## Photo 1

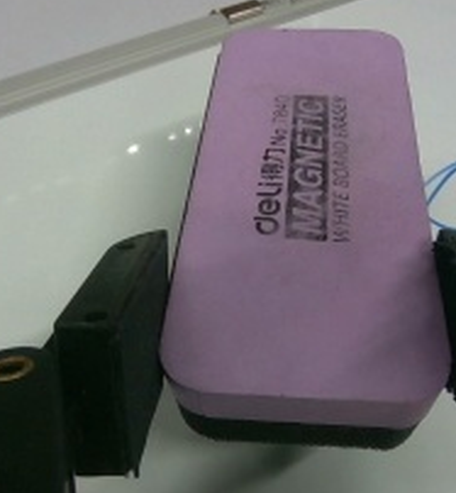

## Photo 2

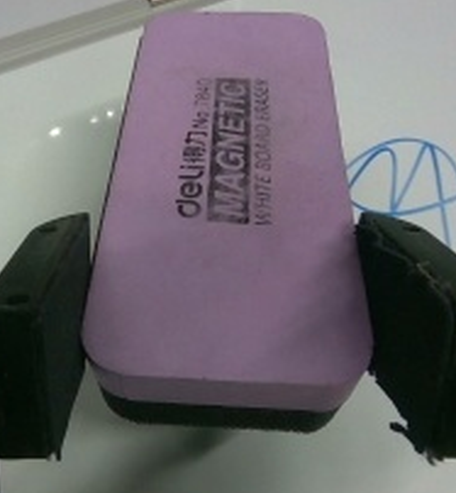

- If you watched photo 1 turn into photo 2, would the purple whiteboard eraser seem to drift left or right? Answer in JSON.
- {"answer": "left"}
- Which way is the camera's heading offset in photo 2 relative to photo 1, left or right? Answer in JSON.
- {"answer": "right"}
